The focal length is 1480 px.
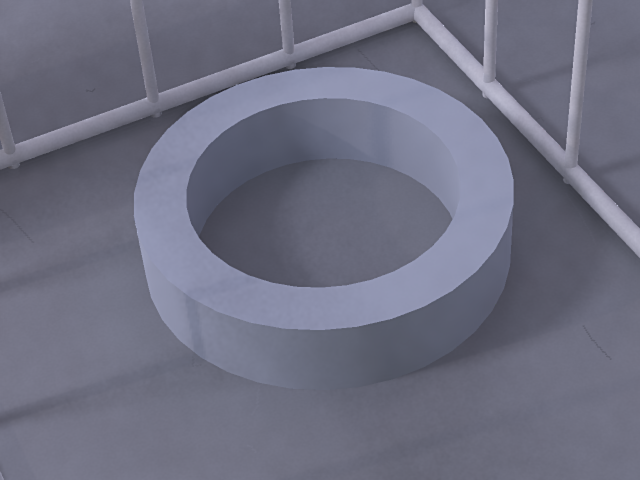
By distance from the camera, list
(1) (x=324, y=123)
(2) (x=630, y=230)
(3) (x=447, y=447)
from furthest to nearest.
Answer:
1. (1) (x=324, y=123)
2. (2) (x=630, y=230)
3. (3) (x=447, y=447)

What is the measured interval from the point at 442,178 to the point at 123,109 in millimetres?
106

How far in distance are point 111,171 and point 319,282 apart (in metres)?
0.081

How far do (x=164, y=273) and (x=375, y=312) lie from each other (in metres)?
0.057

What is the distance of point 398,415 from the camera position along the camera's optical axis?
38.3cm

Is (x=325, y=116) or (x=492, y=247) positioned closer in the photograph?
(x=492, y=247)

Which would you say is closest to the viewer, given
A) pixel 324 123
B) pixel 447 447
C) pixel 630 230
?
pixel 447 447

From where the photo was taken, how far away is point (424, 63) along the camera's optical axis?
1.586 feet

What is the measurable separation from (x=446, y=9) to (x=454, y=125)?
0.091 m

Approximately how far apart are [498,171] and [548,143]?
0.129 feet

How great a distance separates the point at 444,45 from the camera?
18.95 inches

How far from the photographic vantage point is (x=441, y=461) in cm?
37.2

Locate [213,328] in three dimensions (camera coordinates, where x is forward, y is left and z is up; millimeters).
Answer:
(386, 28, -23)

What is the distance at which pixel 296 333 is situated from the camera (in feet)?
1.230

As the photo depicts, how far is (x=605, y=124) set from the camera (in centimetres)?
45.8

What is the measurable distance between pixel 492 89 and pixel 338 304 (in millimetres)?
116

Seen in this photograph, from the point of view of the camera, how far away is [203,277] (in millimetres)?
388

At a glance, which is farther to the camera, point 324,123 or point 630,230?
point 324,123

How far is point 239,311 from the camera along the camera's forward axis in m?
0.379

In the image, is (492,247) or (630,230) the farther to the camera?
(630,230)

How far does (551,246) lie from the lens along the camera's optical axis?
422 mm

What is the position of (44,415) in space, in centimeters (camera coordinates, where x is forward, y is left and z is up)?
(38.9, 7.2, -4.6)

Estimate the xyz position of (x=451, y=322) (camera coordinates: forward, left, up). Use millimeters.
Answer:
(389, -34, -22)
